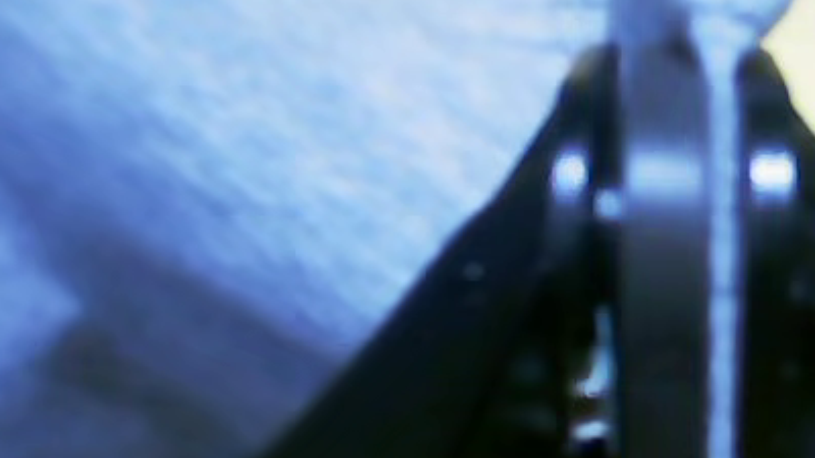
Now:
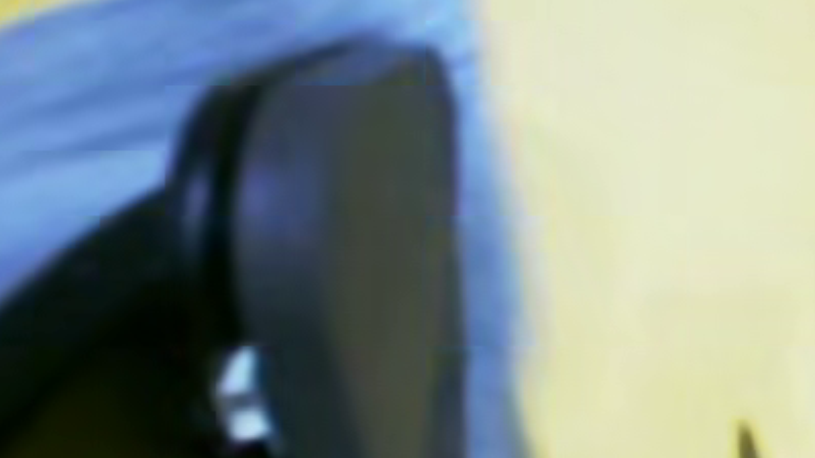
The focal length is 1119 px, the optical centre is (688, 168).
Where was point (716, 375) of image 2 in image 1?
out of view
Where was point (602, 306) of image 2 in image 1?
out of view
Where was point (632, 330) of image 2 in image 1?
out of view
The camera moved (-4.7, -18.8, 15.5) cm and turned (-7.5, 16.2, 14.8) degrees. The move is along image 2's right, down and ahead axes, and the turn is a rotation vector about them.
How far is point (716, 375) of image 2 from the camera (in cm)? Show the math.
Same point in image 1: out of view, so can't triangulate
Depth ≈ 30.5 cm
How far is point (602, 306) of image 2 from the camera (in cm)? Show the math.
Same point in image 1: out of view, so can't triangulate
Depth ≈ 30.3 cm
